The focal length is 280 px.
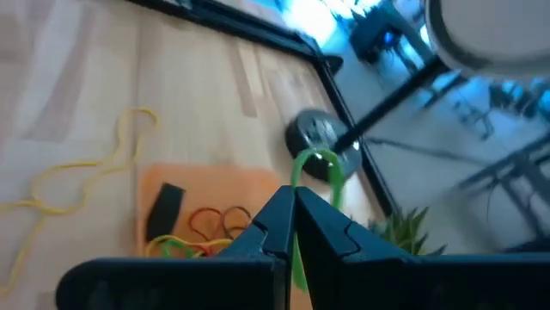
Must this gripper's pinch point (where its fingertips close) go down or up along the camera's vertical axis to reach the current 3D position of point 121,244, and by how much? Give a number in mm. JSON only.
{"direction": "down", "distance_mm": 57}

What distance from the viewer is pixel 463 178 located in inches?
108.32

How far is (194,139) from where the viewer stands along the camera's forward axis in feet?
1.090

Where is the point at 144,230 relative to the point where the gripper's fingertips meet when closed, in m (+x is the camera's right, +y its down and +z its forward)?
(-0.121, 0.047, 0.129)

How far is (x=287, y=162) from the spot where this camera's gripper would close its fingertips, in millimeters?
281

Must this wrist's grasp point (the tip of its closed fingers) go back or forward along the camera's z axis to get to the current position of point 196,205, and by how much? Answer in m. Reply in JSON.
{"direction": "forward", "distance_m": 0.174}

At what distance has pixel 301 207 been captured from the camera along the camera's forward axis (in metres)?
0.092

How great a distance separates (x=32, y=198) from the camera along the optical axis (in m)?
0.219

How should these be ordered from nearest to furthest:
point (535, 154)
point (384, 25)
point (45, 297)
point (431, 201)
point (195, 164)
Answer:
point (45, 297), point (195, 164), point (431, 201), point (535, 154), point (384, 25)

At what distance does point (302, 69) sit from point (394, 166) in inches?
77.02

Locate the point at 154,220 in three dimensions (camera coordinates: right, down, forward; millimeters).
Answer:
(-97, 54, 227)

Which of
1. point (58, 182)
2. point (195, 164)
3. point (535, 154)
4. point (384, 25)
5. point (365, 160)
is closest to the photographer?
point (58, 182)

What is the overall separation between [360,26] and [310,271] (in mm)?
3754

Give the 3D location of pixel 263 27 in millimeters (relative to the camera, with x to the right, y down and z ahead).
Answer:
(-20, -254, 562)

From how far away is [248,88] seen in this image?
447mm

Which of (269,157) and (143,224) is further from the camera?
(269,157)

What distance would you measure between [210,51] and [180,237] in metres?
0.314

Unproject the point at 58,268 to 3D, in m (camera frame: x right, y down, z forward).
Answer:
(-0.157, 0.084, 0.202)

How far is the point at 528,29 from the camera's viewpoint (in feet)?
0.636

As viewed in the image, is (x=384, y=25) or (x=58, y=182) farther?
(x=384, y=25)

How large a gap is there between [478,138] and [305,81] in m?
3.925

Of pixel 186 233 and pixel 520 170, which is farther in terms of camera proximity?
pixel 520 170

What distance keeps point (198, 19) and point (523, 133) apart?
4.099m

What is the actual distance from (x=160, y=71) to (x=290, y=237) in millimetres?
362

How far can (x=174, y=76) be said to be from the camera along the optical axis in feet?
1.244

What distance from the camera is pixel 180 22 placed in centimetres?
46.0

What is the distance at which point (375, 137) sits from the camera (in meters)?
2.420
